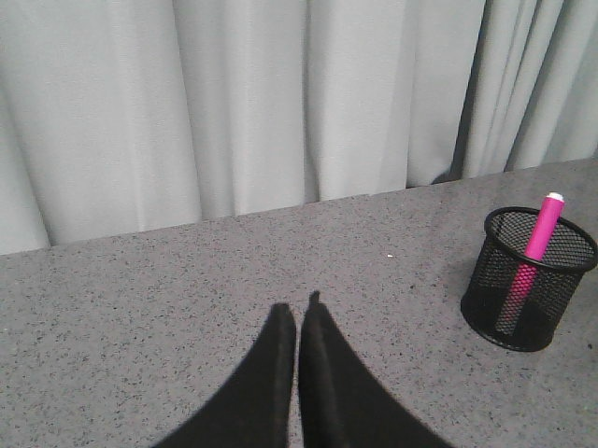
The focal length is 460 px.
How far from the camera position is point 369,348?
39.6cm

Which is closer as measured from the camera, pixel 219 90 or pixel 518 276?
pixel 518 276

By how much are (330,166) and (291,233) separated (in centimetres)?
10.7

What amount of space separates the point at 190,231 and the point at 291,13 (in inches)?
10.15

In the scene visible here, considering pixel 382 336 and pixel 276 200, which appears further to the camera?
pixel 276 200

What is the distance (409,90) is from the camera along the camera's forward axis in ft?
1.818

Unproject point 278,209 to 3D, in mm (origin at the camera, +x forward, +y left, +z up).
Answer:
(574, 26, -5)

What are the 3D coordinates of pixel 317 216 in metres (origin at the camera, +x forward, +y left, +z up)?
(0.565, -0.022, -0.013)

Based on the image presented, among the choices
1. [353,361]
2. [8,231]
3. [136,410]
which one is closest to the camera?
[353,361]

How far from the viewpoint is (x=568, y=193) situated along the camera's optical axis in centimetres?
65.2

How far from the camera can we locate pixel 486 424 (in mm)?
344

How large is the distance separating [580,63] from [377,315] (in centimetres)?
49.1

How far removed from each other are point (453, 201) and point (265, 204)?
253 millimetres

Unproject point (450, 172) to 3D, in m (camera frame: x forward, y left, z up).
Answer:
(0.702, -0.230, 0.051)

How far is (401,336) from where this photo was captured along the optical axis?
410mm

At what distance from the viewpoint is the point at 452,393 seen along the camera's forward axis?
364mm

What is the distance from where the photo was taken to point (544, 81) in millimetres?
661

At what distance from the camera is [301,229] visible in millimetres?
540

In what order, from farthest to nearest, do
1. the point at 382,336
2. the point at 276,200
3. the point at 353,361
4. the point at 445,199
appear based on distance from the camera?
1. the point at 445,199
2. the point at 276,200
3. the point at 382,336
4. the point at 353,361

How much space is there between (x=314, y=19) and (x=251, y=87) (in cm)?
10.5

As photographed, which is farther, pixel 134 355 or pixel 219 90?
pixel 219 90

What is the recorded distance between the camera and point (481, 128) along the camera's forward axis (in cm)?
64.9

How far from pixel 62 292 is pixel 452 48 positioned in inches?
20.29
